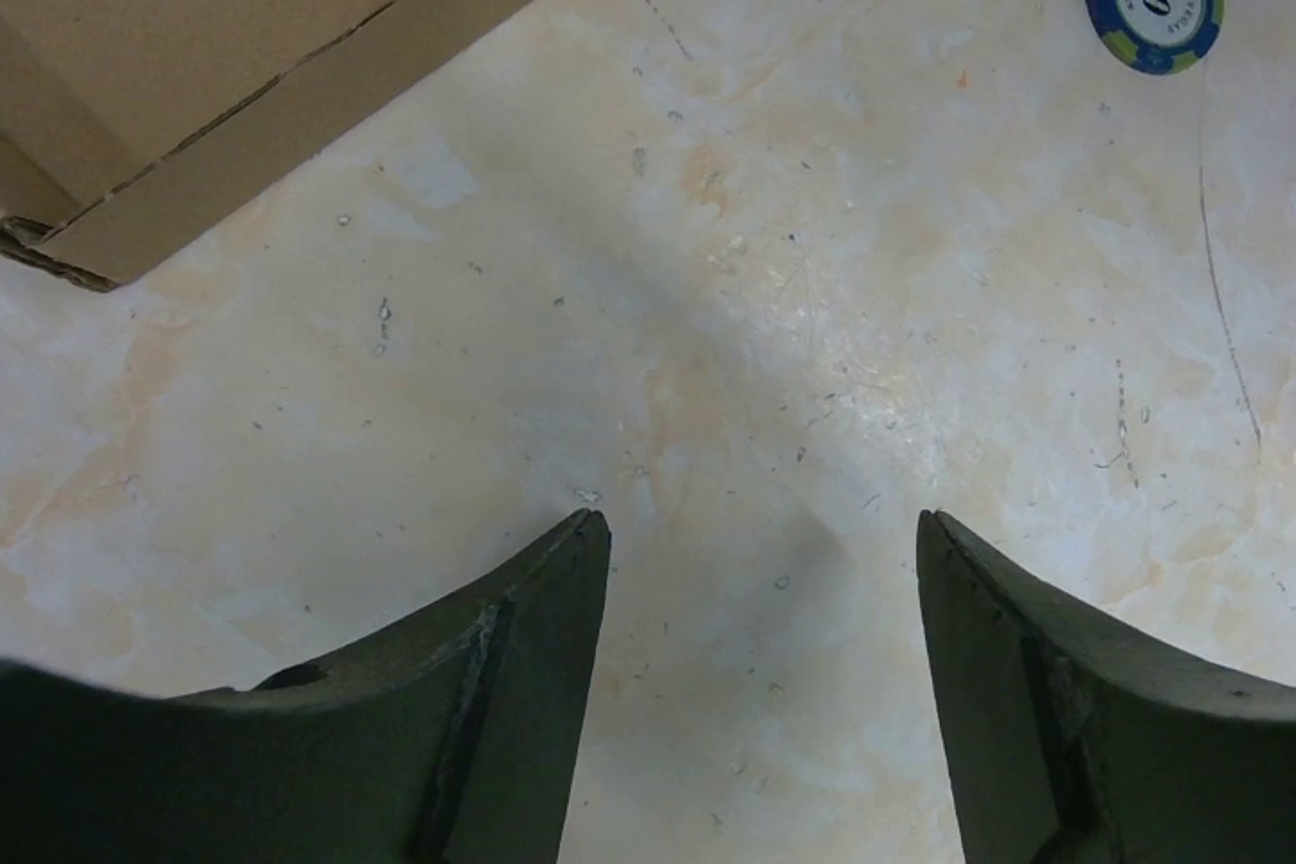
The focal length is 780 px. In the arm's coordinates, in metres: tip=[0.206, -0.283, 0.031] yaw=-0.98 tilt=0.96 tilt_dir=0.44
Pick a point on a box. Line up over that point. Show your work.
Box: pixel (161, 99)
Spot straight below the gripper: (739, 527)
Gap right in the image ≈ -0.110 m
Gap up in the image ≈ 0.080 m
Image right, in the arm's axes = (cos(yaw), sin(yaw)) = (cos(-0.98), sin(-0.98)) = (0.557, -0.830)
Image up, in the arm's axes = (-sin(yaw), cos(yaw)) = (0.830, 0.557)
Move = gap right × image right + gap up × image up = -0.110 × (0.557, -0.830) + 0.080 × (0.830, 0.557) = (0.005, 0.136) m
Goal = tip + move = (0.206, -0.283) + (0.005, 0.136) = (0.211, -0.147) m
Distance to move = √(0.005² + 0.136²) = 0.136 m
Already lined up (within 0.02 m)? 0.136 ≥ 0.02, so no
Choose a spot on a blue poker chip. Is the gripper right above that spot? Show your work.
Blue poker chip: pixel (1163, 53)
Spot straight below the gripper: (739, 527)
Gap right in the image ≈ 0.110 m
Gap up in the image ≈ 0.121 m
Image right, in the arm's axes = (cos(yaw), sin(yaw)) = (cos(-0.98), sin(-0.98)) = (0.557, -0.830)
Image up, in the arm's axes = (-sin(yaw), cos(yaw)) = (0.830, 0.557)
Move = gap right × image right + gap up × image up = 0.110 × (0.557, -0.830) + 0.121 × (0.830, 0.557) = (0.162, -0.024) m
Goal = tip + move = (0.206, -0.283) + (0.162, -0.024) = (0.368, -0.307) m
Distance to move = √(0.162² + (-0.024)²) = 0.164 m
Lined up (within 0.02 m)? 0.164 ≥ 0.02, so no
